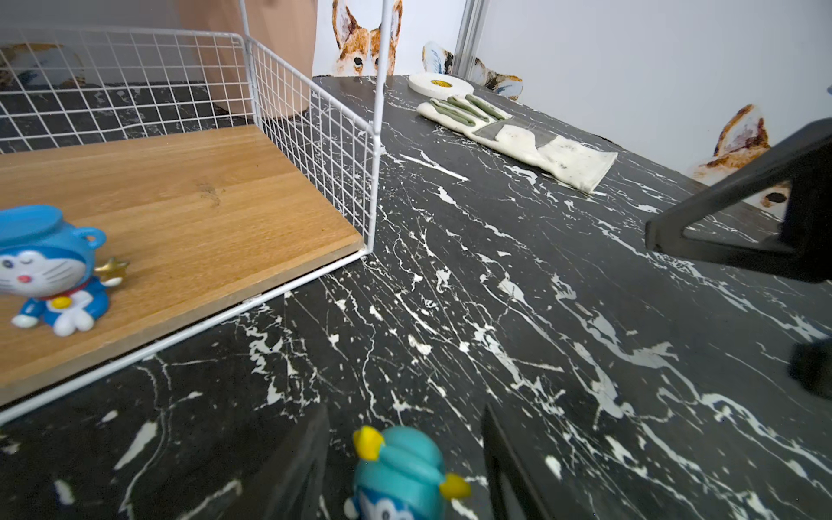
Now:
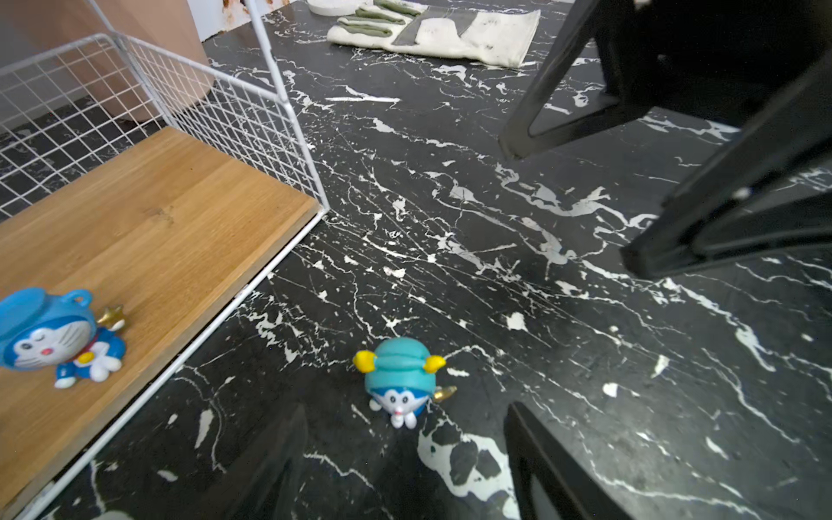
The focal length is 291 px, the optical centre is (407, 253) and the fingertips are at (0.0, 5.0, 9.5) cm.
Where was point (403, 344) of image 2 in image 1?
[419, 440]
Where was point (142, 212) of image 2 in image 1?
[195, 185]
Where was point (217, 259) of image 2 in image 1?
[243, 256]
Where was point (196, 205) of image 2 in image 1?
[247, 198]
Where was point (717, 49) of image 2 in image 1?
out of view
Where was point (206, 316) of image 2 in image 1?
[205, 311]
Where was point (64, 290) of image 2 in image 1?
[83, 224]
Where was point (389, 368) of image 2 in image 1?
[395, 467]
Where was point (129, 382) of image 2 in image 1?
[88, 350]
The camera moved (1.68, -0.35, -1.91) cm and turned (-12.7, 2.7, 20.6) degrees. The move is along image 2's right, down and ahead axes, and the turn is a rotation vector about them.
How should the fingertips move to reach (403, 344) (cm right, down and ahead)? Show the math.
In image 1: (419, 440)
Lens distortion: small
Without the rotation = (419, 440) rotated by (12.7, -2.7, -20.6) degrees = (452, 348)
Parallax in x = 452 - 403 = 49 px
Pixels from centre = 452 - 407 = 45 px
Depth = (focal length * move right - pixels from centre * move ahead) / parallax = (291 * 1.68 - 45 * (-1.91)) / 49 = (488.88 - (-85.95)) / 49 = 574.83 / 49 = 11.7 cm
Right of the camera ~ -0.1 cm
Down from the camera ~ 3.4 cm
Offset = (right, down, depth) - fingertips = (-0.1, 3.4, 11.7) - (0.0, 5.0, 9.5) = (-0.1, -1.6, 2.2) cm
If I closed now, would that point be between the fingertips? no
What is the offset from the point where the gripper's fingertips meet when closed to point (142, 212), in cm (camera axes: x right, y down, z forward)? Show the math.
In image 1: (195, 185)
Lens distortion: small
Without the rotation = (195, 185) rotated by (12.7, -2.7, -20.6) degrees = (139, 202)
Parallax in y = 202 - 212 = -10 px
Pixels from centre = 202 - 253 = -51 px
Depth = (focal length * move down - pixels from centre * move ahead) / parallax = (291 * (-0.35) - (-51) * (-1.91)) / (-10) = (-101.85 - 97.41) / (-10) = -199.26 / (-10) = 19.9 cm
Right of the camera ~ -18.1 cm
Down from the camera ~ -2.6 cm
Offset = (right, down, depth) - fingertips = (-18.1, -2.6, 19.9) - (0.0, 5.0, 9.5) = (-18.1, -7.6, 10.4) cm
If I closed now, would that point be between the fingertips? no
